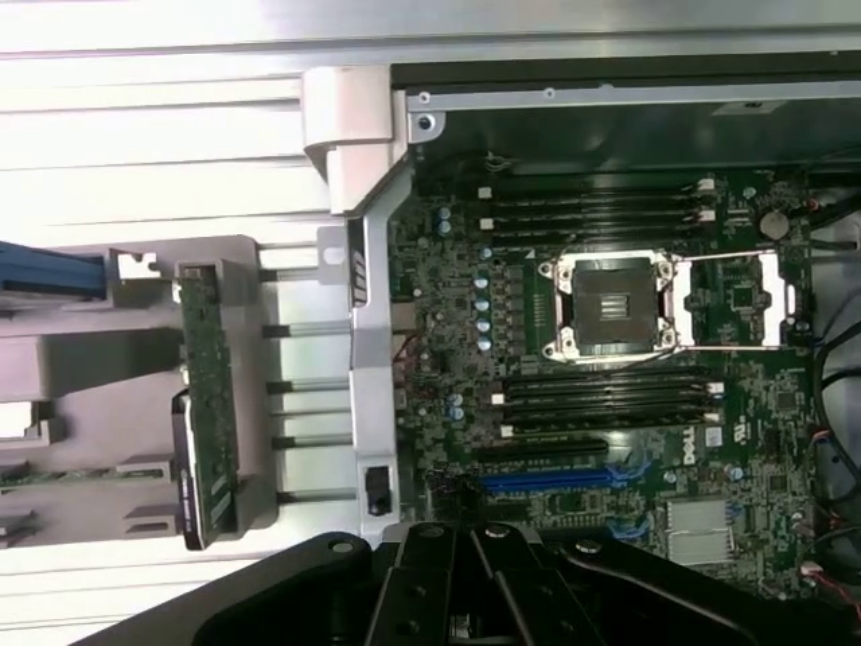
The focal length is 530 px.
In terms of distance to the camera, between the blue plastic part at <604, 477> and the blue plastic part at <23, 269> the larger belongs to the blue plastic part at <604, 477>.
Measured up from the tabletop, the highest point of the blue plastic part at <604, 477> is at 0.029 m.
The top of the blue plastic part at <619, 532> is 0.025 m above the tabletop.
